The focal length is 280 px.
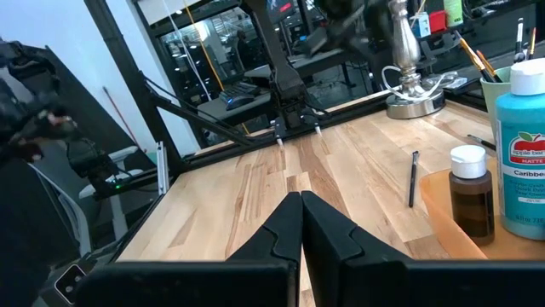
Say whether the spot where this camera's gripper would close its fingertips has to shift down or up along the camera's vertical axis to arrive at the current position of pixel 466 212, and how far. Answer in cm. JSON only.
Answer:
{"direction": "down", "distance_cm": 3.7}

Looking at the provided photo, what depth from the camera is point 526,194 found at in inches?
9.56

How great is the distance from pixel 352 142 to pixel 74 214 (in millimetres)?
1320

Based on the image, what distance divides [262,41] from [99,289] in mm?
713

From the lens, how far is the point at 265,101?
3.650 feet

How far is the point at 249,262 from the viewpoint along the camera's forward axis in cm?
3.6

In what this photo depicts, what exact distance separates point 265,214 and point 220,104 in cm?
93.3

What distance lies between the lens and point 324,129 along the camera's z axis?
74.8 cm

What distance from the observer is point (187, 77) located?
11.554 feet

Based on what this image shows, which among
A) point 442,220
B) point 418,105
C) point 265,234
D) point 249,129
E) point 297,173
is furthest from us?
point 249,129

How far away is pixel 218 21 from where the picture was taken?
136.35 inches

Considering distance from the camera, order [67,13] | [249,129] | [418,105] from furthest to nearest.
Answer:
[67,13] → [249,129] → [418,105]

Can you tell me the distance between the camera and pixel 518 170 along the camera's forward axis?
0.783ft

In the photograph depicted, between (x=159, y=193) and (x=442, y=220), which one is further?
(x=159, y=193)

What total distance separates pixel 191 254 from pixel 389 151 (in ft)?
1.27

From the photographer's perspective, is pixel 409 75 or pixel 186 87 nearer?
pixel 409 75

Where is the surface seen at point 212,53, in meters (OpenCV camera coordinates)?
(-0.840, -1.275, 3.510)

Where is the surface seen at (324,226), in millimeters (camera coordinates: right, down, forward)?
(12, 20, 75)

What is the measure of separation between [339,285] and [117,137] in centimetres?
315.4

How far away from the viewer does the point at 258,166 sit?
2.162 ft

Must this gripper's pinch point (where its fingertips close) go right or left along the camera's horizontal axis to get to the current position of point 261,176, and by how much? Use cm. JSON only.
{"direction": "left", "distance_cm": 4.8}

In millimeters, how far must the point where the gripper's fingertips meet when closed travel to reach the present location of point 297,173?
448

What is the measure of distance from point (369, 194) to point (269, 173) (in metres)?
0.24

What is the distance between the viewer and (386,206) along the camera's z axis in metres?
0.38

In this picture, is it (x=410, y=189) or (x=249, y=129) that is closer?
(x=410, y=189)

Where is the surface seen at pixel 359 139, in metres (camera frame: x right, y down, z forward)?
(0.180, -0.031, 0.613)

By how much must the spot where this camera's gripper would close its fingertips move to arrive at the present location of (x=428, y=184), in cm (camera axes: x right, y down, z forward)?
(14.7, 1.4, 17.9)
